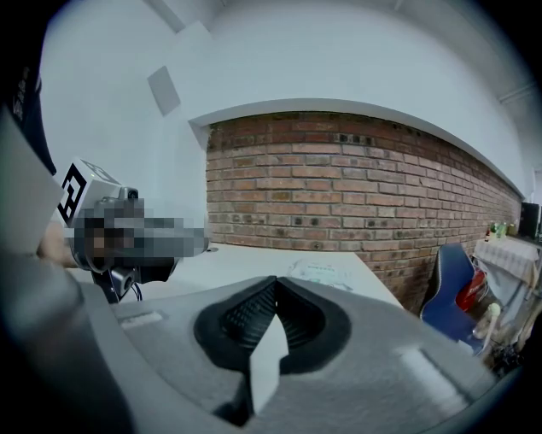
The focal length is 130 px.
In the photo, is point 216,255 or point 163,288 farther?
point 216,255

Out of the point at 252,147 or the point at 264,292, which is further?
the point at 252,147

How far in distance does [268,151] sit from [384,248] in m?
0.794

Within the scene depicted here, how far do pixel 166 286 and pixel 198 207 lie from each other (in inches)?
17.48

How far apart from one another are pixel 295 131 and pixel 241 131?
0.942 feet

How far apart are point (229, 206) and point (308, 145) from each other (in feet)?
1.680

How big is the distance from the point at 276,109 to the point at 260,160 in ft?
0.831

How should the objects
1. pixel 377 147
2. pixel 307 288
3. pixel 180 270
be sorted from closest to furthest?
pixel 307 288 < pixel 180 270 < pixel 377 147

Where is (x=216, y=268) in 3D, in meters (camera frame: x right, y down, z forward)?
(-0.209, 0.198, 0.457)

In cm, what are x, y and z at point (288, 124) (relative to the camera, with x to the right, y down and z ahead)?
(8.5, -46.7, 56.3)

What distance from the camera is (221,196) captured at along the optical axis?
68.2 cm

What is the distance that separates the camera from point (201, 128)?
0.600 meters

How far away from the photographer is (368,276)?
1.240ft

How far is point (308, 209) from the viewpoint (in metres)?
0.603

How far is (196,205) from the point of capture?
2.125 feet

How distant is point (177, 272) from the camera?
0.407 m

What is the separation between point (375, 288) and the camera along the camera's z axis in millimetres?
309

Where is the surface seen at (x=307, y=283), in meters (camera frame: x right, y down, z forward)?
(0.028, 0.051, 0.091)

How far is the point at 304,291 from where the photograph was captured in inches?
3.00

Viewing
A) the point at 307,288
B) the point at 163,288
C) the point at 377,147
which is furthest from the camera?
the point at 377,147

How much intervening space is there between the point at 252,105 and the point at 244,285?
65.3 centimetres

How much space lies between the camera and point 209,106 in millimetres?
469
